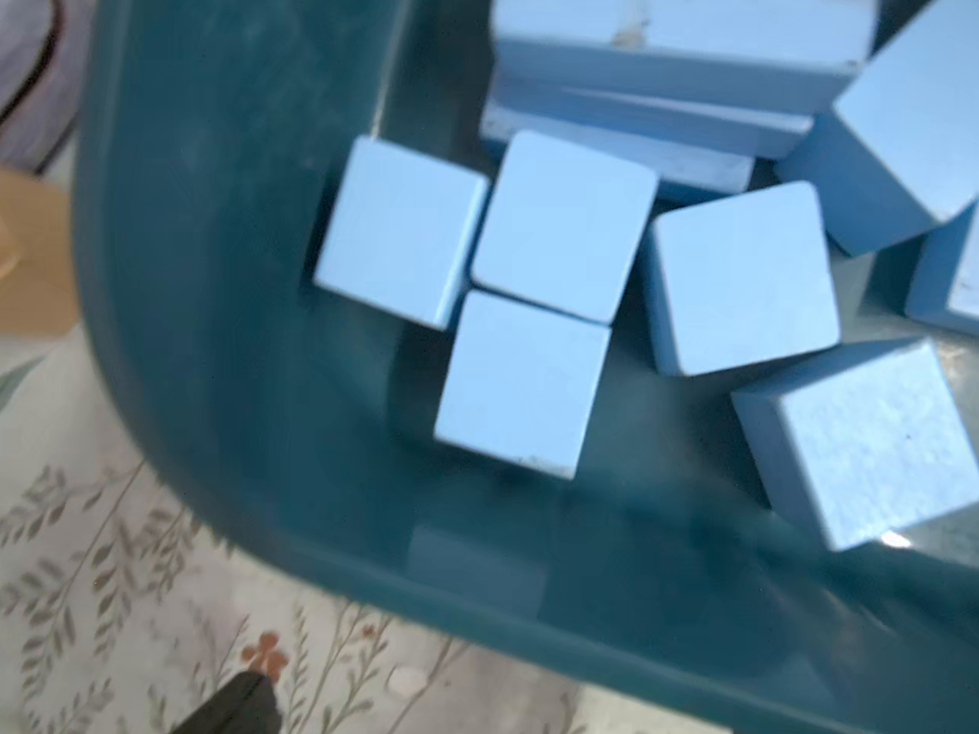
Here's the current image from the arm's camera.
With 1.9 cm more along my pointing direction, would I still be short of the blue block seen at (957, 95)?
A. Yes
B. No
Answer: A
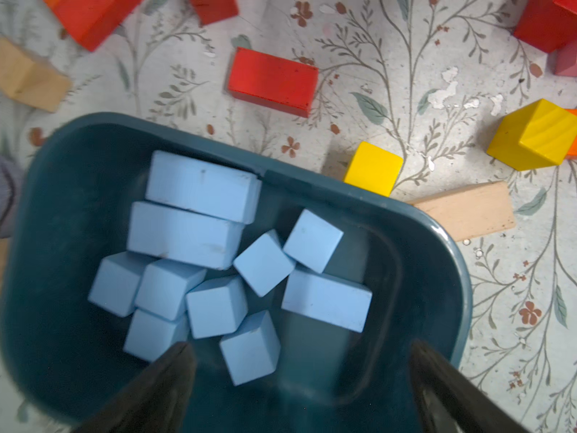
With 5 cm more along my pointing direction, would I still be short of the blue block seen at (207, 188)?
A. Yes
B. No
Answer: A
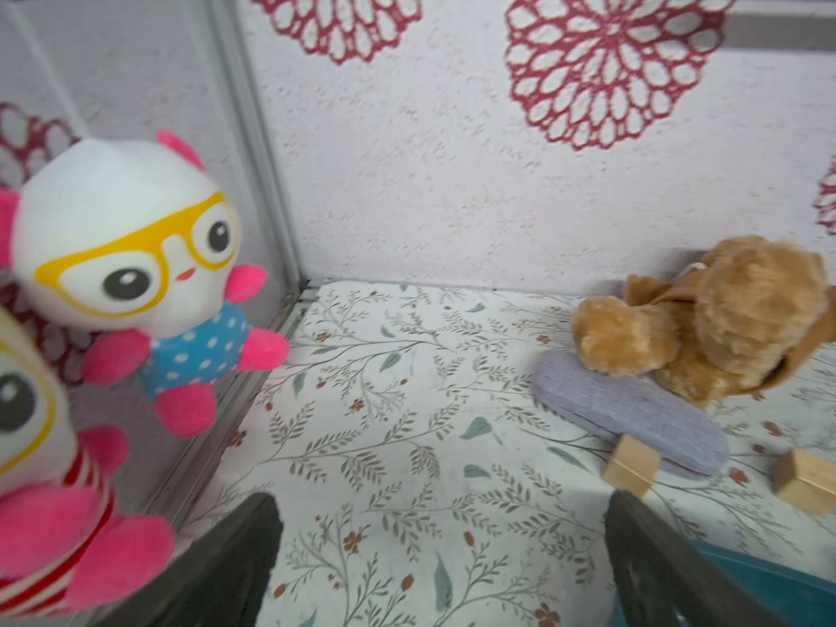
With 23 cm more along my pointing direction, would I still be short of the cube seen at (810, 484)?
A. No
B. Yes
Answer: A
